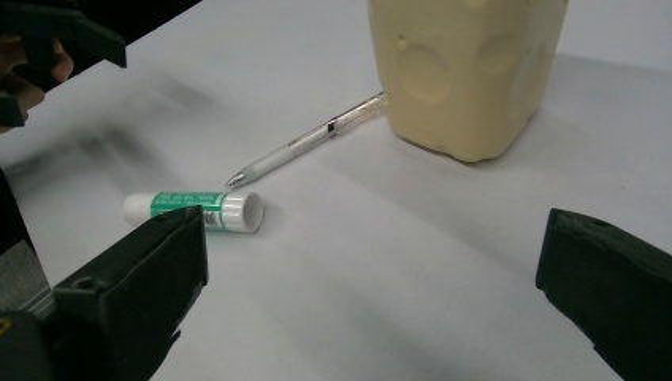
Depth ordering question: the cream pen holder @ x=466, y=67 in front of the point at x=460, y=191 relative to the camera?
yes
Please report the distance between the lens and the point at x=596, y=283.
It's about 7.3 centimetres away.
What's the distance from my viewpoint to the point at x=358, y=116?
Depth: 25.8 centimetres.
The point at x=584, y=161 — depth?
18.9 centimetres or so.
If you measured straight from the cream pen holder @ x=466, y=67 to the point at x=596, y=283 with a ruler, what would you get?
It's about 11.4 centimetres.
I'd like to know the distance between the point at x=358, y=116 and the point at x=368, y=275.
Somewhere around 12.6 centimetres.
